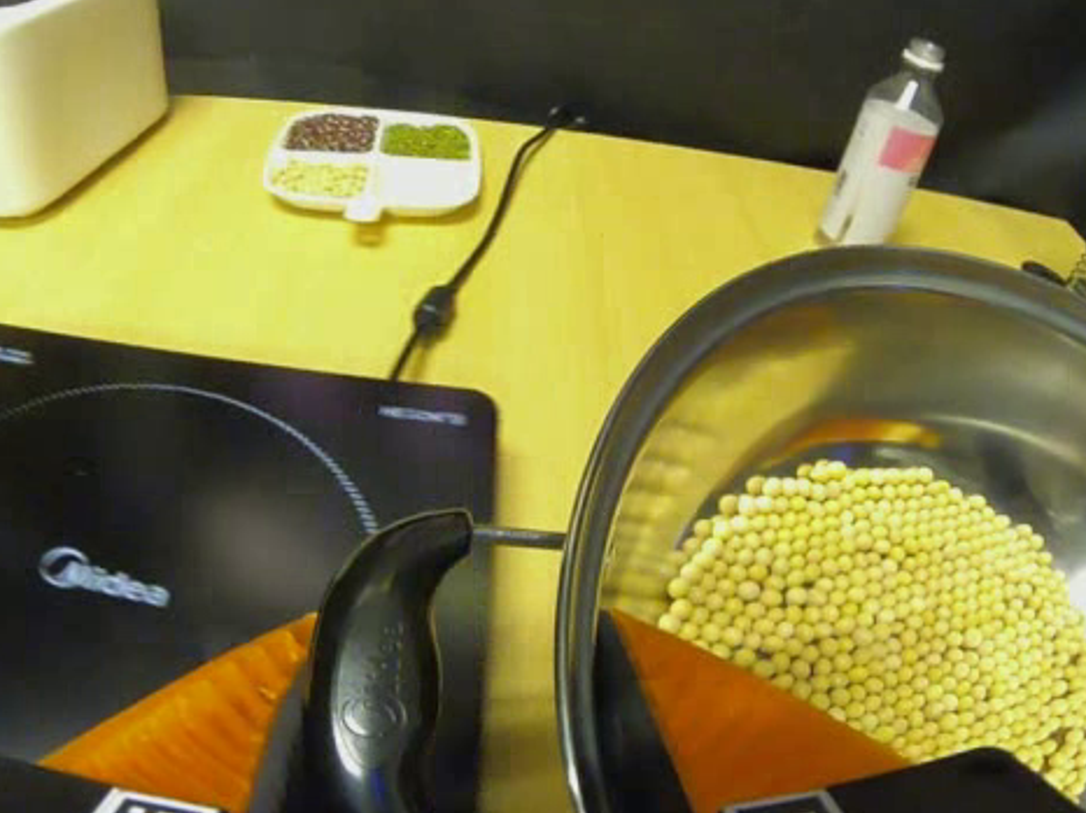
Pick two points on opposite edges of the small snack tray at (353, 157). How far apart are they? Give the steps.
Real span ≈ 14.8 cm
Opposite edges: (264, 165), (481, 165)
Span in pixels = 481 − 264 = 217 px
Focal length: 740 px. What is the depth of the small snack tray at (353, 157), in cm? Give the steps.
Distance from the camera = focal length × real span ÷ span in pixels = 740 × 14.8 ÷ 217 = 50.5 cm
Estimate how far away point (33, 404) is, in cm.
26.6
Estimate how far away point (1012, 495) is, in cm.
20.0
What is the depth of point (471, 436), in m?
0.274
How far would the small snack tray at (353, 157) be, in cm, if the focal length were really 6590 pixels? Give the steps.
Distance from the camera = focal length × real span ÷ span in pixels = 6590 × 14.8 ÷ 217 = 449.5 cm
